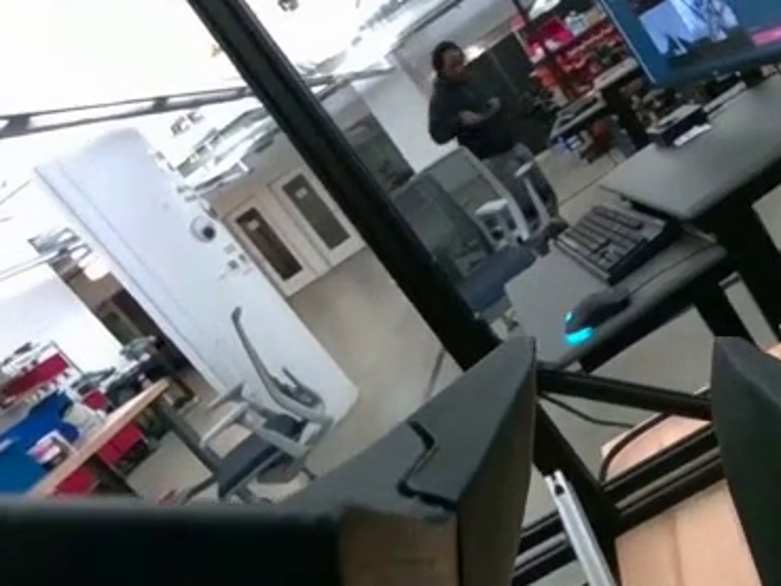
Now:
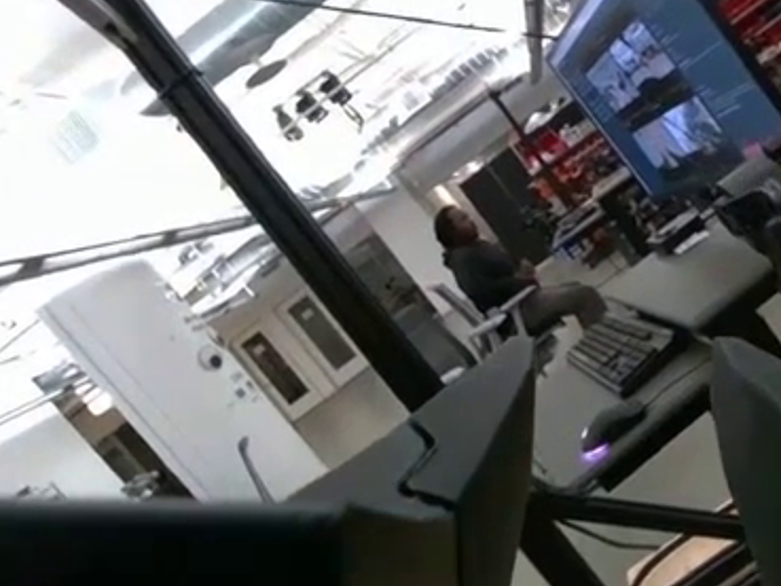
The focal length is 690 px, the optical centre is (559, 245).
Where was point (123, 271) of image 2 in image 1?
[115, 138]
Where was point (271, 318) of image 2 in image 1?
[266, 194]
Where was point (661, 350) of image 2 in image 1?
[651, 239]
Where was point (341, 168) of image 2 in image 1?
[338, 43]
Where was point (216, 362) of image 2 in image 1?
[210, 234]
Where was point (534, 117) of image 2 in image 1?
[540, 2]
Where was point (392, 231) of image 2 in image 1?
[389, 113]
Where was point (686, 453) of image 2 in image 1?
[669, 347]
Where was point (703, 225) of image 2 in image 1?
[706, 118]
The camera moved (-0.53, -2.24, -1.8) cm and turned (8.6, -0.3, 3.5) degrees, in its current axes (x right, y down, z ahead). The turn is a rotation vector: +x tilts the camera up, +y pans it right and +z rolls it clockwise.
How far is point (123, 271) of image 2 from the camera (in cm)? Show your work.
Match in image 1: (115, 138)
Lens distortion: small
Corrected for the turn = (115, 138) rotated by (-8.6, 0.3, -3.5) degrees = (122, 269)
Disparity in y = 269 - 271 = -2 px, too small to triangulate
Depth ≈ 367.2 cm
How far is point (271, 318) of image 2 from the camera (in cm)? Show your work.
Match in image 1: (266, 194)
Lens distortion: small
Corrected for the turn = (266, 194) rotated by (-8.6, 0.3, -3.5) degrees = (270, 316)
Disparity in y = 316 - 318 = -2 px, too small to triangulate
Depth ≈ 456.6 cm
